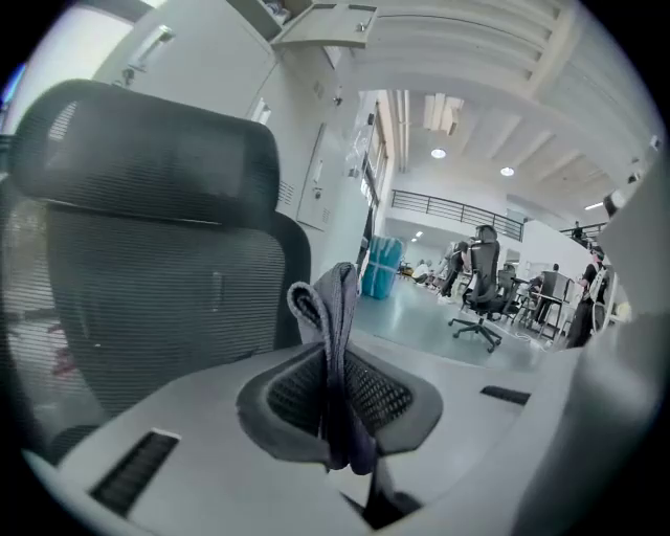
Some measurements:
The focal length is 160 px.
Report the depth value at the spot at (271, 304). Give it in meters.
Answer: 0.252
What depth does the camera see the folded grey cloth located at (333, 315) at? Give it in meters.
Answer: 0.105
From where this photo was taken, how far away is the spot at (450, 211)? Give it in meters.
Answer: 5.342
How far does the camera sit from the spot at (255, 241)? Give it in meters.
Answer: 0.243
